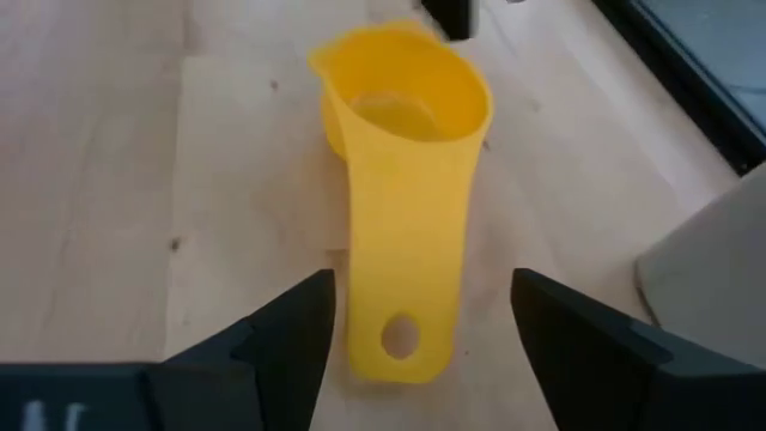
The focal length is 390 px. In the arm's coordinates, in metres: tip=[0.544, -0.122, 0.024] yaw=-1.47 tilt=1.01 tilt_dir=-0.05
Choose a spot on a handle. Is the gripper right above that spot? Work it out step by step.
Handle: at (401, 241)
Spot straight below the gripper: (421, 284)
Offset right in the picture ≈ -0.008 m
Offset up in the picture ≈ 0.010 m
Picture right, in the arm's axes = (cos(yaw), sin(yaw)) = (cos(-1.47), sin(-1.47)) = (0.101, -0.995)
Picture up, in the arm's axes = (-sin(yaw), cos(yaw)) = (0.995, 0.101)
Move = offset right * picture right + offset up * picture up = -0.008 * (0.101, -0.995) + 0.010 * (0.995, 0.101) = (0.009, 0.009) m
Goal = tip + move = (0.544, -0.122) + (0.009, 0.009) = (0.553, -0.113) m
Distance to move = sqrt(0.009^2 + 0.009^2) = 0.013 m
Lined up (within 0.02 m)? 0.013 < 0.02, so yes
